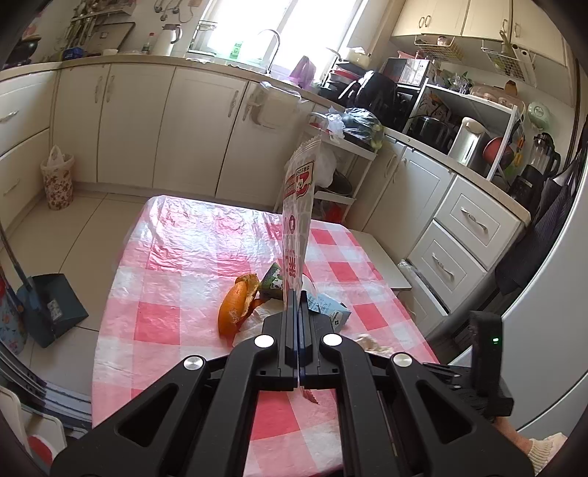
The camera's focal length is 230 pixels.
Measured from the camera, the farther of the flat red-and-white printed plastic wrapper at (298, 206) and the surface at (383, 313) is the surface at (383, 313).
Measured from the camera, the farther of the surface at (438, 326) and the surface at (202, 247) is the surface at (438, 326).
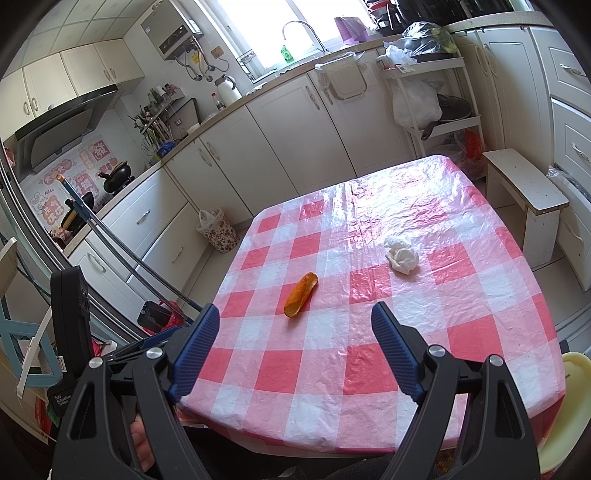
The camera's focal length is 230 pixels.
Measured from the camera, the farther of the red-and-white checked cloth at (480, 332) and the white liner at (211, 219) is the white liner.
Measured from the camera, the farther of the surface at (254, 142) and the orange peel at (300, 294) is the surface at (254, 142).
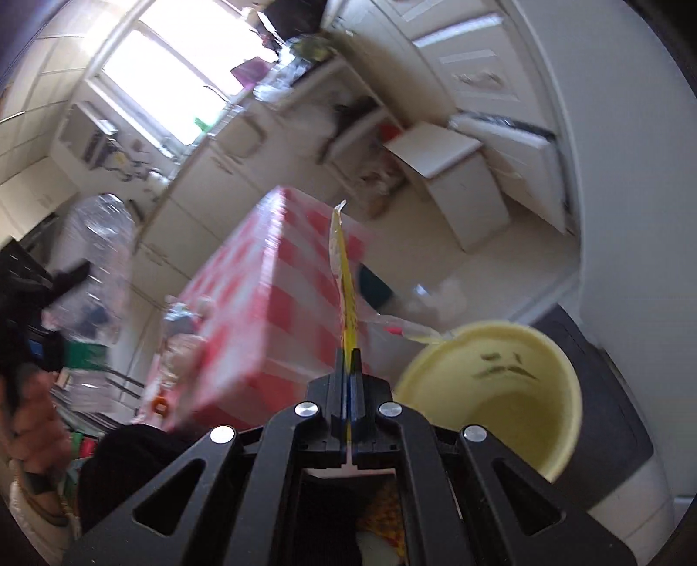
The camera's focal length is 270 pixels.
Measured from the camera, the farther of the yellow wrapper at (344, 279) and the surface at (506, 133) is the surface at (506, 133).
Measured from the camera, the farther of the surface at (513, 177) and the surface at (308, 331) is the surface at (513, 177).
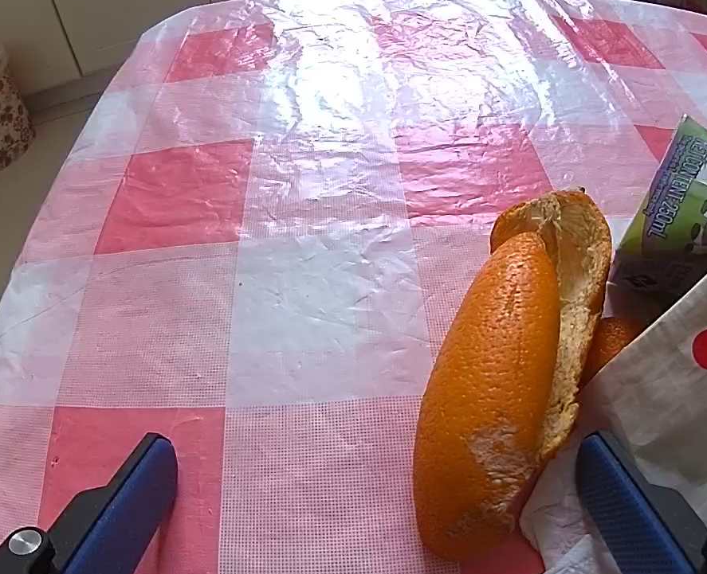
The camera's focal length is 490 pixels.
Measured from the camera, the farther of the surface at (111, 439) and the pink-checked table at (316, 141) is the pink-checked table at (316, 141).
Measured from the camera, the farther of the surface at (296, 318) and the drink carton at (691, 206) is the surface at (296, 318).
